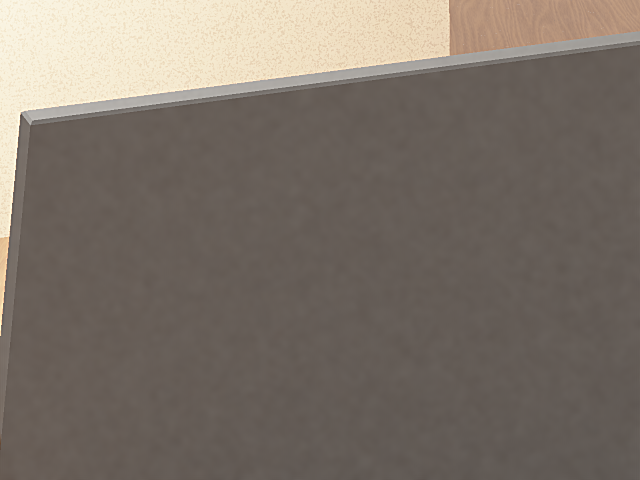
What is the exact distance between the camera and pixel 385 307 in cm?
92.5

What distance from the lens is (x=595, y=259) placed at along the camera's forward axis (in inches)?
37.83

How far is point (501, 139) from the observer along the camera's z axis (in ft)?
2.977

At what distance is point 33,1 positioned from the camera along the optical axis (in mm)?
1456

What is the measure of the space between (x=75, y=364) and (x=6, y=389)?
0.024 meters

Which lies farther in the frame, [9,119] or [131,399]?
[9,119]

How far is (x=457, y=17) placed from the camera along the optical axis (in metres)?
2.093

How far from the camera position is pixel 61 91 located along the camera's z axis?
4.838 feet

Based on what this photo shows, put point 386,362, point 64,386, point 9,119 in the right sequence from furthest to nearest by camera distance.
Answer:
point 9,119
point 386,362
point 64,386

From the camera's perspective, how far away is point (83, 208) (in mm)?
840

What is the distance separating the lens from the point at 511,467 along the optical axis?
1001 millimetres

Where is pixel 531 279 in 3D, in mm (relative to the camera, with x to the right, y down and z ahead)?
(75, 14, 951)

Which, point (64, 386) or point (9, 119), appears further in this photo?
point (9, 119)

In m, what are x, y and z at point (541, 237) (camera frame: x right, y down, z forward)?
(0.077, -0.001, 0.942)

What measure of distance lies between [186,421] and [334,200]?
0.092 metres

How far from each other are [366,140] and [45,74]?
61.4 cm

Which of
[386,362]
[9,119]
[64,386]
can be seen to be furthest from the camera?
[9,119]

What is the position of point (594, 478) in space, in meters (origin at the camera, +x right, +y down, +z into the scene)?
(0.104, 0.091, 1.027)

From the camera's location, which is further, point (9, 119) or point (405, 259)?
point (9, 119)

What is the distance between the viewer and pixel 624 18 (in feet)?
6.800

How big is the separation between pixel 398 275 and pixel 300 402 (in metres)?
0.056

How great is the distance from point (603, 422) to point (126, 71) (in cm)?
54.7
